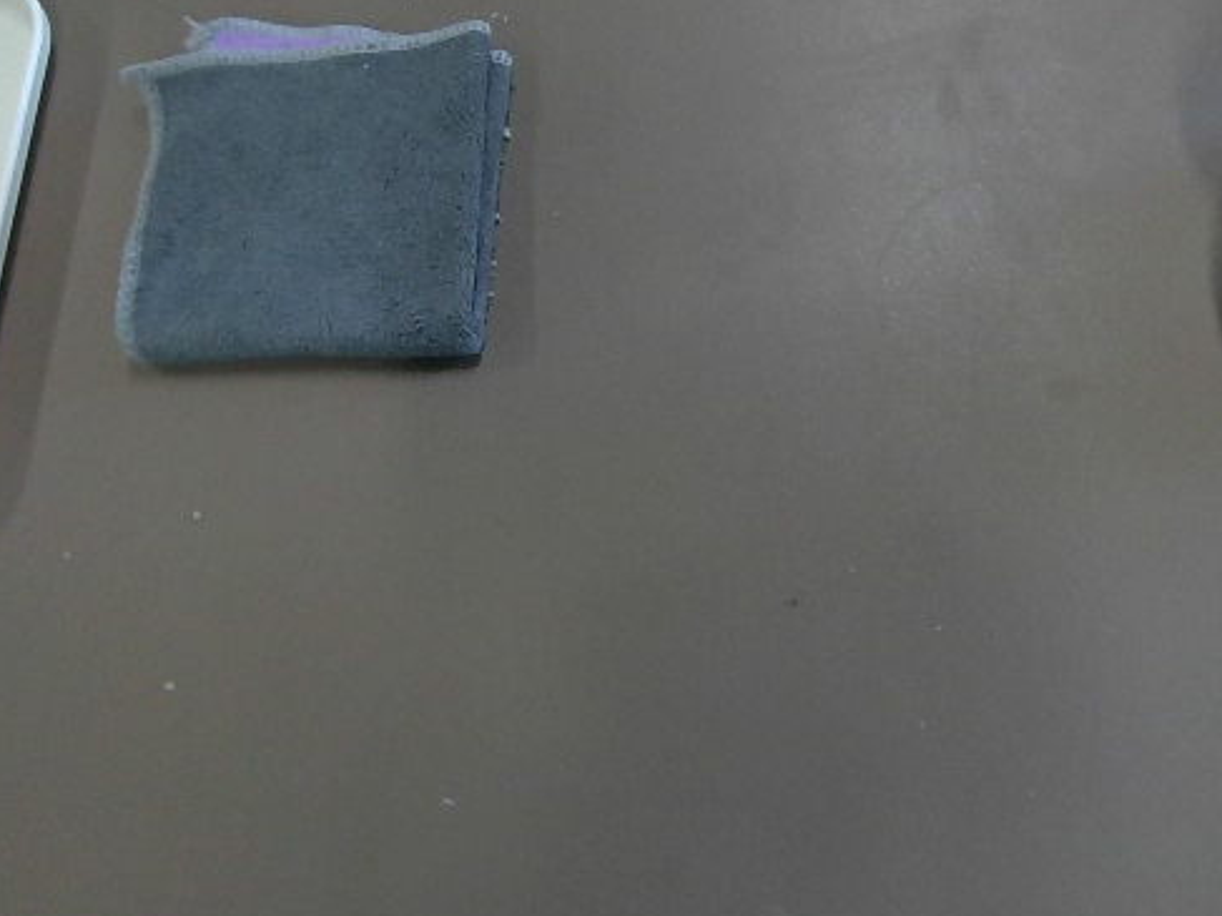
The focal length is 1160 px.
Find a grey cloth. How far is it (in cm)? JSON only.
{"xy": [314, 219], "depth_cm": 40.1}
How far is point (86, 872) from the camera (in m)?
0.353
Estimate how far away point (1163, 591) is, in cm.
35.9
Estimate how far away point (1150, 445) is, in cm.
37.2
